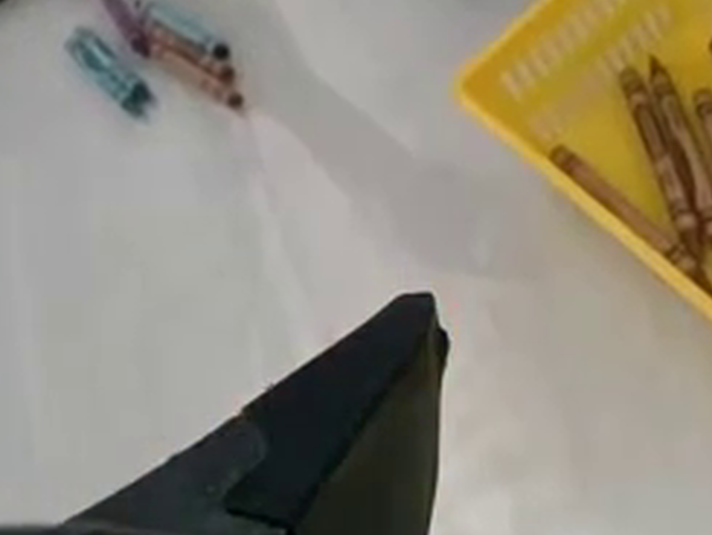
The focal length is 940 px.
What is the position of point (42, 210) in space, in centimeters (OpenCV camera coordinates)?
(-15.7, -3.0, 51.2)

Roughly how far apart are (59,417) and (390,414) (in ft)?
1.230

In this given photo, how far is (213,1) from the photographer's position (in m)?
0.543

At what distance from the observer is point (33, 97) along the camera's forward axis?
572mm

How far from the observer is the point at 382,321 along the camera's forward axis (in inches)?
4.00

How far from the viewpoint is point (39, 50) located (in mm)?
597

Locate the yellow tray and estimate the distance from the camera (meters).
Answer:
[536, 82], 0.353 meters

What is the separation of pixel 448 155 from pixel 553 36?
7.9 cm

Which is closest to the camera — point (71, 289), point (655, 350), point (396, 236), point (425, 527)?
point (425, 527)

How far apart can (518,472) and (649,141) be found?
0.132 metres

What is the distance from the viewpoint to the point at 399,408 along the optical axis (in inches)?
3.34

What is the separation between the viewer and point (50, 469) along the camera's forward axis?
0.419 metres

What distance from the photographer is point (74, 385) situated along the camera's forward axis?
17.23 inches

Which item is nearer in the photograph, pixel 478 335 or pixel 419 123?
pixel 478 335

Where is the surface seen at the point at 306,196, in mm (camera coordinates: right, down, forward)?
(-21, -32, 432)

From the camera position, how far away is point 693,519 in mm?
285

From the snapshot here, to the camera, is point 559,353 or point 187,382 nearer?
point 559,353

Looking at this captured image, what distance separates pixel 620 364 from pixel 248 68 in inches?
10.50
